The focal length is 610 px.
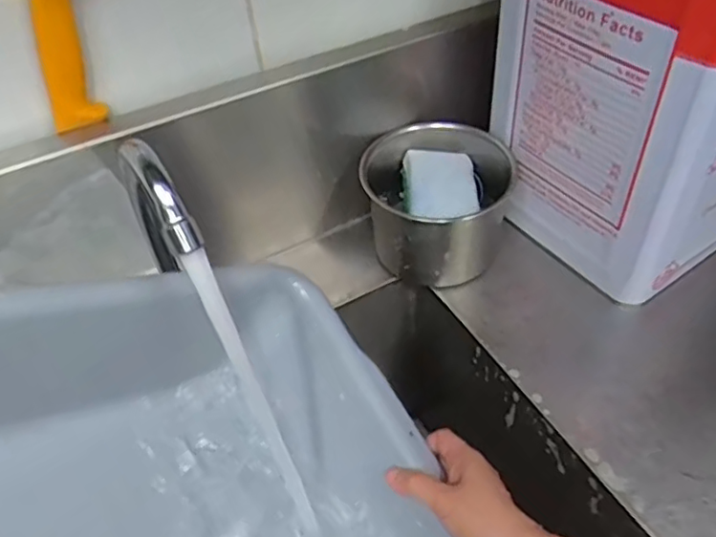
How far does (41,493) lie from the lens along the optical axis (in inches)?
18.60

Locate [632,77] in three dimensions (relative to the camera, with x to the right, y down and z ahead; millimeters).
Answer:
(218, -152, 473)

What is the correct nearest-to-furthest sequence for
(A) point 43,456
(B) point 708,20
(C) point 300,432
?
(B) point 708,20
(A) point 43,456
(C) point 300,432

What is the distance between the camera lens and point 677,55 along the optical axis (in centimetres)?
43.1

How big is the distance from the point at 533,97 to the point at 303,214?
13.10 inches

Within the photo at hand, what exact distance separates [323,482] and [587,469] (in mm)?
223

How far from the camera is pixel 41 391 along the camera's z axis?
50.0 centimetres

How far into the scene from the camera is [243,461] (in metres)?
0.535

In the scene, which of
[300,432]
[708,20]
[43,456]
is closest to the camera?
[708,20]

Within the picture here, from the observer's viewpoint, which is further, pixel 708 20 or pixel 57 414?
pixel 57 414

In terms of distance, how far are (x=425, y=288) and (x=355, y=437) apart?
0.668 ft

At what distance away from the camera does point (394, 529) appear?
1.573 feet

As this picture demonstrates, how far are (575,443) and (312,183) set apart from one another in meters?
0.437

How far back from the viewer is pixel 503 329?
599 mm

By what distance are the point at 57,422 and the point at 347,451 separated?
0.231 m

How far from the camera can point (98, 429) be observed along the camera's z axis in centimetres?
51.1

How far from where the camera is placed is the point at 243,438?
549 mm

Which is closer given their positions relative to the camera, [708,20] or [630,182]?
[708,20]

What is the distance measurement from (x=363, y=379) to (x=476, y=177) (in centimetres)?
27.7

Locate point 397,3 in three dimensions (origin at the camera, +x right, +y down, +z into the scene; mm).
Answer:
(39, -263, 605)

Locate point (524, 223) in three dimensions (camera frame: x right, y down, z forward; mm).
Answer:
(188, -51, 681)

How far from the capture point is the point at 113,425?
0.517 m

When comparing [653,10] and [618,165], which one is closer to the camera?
[653,10]
